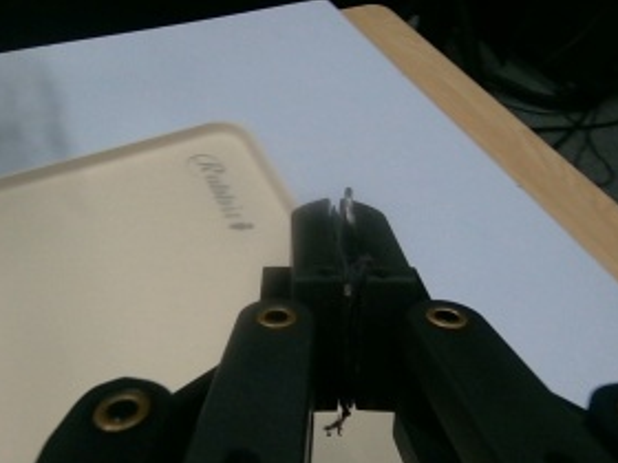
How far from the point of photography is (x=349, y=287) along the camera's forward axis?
0.081 metres

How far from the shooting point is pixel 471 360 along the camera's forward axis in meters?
0.064

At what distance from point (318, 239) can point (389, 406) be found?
33mm

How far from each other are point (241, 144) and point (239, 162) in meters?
0.024

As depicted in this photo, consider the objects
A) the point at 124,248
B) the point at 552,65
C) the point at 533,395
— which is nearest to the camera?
the point at 533,395

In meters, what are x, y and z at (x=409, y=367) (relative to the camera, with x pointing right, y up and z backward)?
(0.015, -0.021, -0.075)

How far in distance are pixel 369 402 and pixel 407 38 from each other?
661 millimetres

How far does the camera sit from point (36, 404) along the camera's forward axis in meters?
0.299

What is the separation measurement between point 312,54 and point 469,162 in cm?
23.6

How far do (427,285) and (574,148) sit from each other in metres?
1.381

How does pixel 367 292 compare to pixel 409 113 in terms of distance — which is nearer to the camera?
pixel 367 292

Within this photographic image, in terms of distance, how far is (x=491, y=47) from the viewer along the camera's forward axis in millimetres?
1481

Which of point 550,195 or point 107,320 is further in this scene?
point 550,195

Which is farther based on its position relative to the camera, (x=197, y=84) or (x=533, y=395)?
(x=197, y=84)

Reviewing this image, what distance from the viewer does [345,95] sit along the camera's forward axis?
53.2cm

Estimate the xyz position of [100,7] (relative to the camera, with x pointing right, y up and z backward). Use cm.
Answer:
(-40.8, 43.9, -90.6)

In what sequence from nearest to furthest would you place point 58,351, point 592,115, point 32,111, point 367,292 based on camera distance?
point 367,292
point 58,351
point 32,111
point 592,115

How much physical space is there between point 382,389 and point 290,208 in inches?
13.08

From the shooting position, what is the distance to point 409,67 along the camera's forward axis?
0.616 metres

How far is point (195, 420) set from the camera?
0.212ft

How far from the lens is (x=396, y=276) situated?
81 millimetres

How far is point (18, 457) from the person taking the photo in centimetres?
28.0

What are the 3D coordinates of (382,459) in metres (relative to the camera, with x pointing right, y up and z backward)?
(0.045, -0.140, -0.298)
